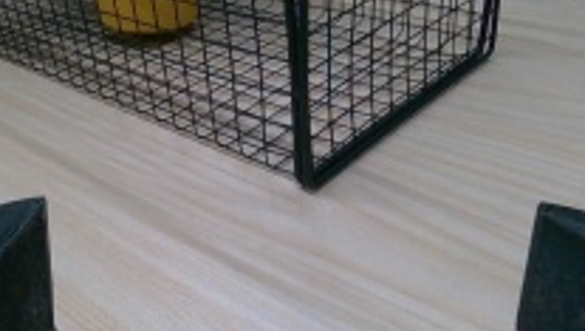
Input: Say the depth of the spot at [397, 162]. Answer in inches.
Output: 9 inches
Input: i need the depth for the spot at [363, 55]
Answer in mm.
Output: 323 millimeters
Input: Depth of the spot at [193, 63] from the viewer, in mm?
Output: 324 millimeters
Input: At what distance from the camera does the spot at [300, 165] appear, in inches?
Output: 9 inches
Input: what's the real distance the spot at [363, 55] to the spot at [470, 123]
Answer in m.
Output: 0.08 meters
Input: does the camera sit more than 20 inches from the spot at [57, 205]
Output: No
